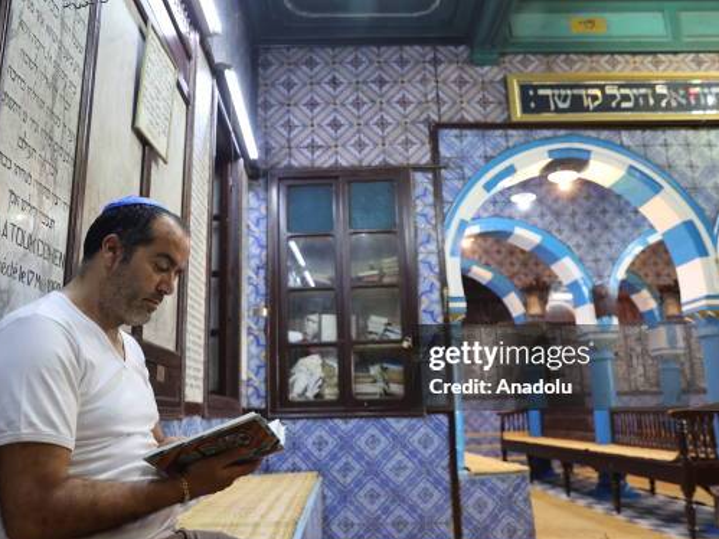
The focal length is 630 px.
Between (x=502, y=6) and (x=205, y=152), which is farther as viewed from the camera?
(x=502, y=6)

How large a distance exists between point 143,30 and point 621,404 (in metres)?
11.3

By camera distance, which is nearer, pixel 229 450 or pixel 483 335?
pixel 229 450

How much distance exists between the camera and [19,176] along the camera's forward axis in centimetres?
160

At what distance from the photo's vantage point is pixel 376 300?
17.8ft

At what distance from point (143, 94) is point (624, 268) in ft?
30.0

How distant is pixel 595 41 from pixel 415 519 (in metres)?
4.62

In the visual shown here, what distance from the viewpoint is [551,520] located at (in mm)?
6124

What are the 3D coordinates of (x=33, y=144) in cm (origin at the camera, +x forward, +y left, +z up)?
(168, 89, 34)

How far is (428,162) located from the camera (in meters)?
5.68

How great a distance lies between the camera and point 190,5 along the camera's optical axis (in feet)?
11.1

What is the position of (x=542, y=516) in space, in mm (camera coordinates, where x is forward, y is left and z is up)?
(6389, -1833, -2481)

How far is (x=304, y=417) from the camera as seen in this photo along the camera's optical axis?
16.9 ft

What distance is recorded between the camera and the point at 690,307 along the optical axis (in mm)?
6409

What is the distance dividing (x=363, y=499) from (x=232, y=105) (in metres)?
3.19

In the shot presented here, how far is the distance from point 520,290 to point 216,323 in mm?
8756

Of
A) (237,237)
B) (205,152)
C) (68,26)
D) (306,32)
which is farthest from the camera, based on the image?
(306,32)

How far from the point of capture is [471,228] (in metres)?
10.5

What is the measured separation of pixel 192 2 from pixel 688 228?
198 inches

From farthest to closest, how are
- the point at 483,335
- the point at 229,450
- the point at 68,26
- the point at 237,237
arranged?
the point at 483,335, the point at 237,237, the point at 68,26, the point at 229,450

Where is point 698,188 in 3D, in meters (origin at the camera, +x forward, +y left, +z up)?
(6.14, -3.23, 0.78)

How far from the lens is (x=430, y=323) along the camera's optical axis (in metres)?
5.34

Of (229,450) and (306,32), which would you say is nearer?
(229,450)
